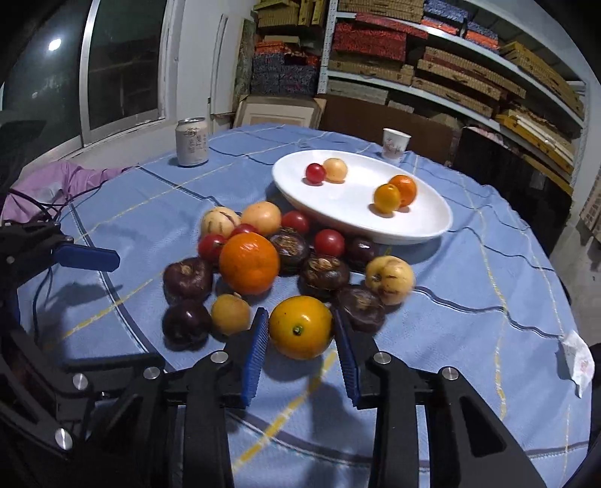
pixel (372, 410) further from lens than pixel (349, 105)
No.
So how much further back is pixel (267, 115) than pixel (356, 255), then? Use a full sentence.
Behind pixel (356, 255), at a greater camera distance, sits pixel (267, 115), by 1171 millimetres.
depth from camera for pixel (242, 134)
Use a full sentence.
Seen from the camera, pixel (242, 134) lies at a depth of 572 millimetres.
